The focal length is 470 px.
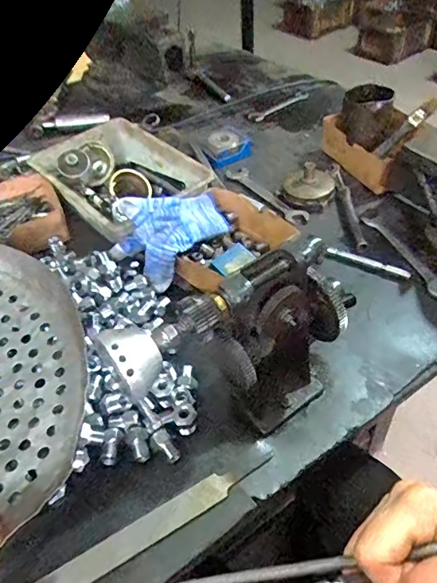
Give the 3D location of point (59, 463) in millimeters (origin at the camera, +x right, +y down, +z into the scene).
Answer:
(-132, 143, 395)

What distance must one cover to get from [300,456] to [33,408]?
25.2 centimetres

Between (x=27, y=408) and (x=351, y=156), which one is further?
(x=351, y=156)

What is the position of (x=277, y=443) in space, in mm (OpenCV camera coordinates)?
(57, 146, 454)

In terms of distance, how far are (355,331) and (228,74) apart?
2.419ft

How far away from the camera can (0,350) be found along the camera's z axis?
48.3 centimetres

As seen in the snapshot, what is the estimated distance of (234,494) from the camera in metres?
0.418

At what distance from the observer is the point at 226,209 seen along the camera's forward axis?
26.36 inches

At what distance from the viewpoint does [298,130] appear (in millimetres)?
877

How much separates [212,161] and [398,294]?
15.22 inches

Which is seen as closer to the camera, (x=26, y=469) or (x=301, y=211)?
(x=26, y=469)

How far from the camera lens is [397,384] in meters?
0.495

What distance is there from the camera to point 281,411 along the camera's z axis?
47.1cm

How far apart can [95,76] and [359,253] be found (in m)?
0.667

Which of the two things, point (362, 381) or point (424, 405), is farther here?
point (424, 405)

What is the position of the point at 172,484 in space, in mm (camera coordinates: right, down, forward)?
(-42, 176, 432)

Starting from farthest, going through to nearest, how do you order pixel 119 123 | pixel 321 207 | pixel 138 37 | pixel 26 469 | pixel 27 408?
pixel 138 37 > pixel 119 123 > pixel 321 207 > pixel 27 408 > pixel 26 469

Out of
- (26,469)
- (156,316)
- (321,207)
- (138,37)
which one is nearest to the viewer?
(26,469)

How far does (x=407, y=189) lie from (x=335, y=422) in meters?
0.362

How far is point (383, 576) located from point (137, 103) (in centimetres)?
95.0

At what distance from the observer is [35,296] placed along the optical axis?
1.680 feet

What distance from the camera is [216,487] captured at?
1.376 ft

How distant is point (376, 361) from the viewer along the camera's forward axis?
0.517 meters
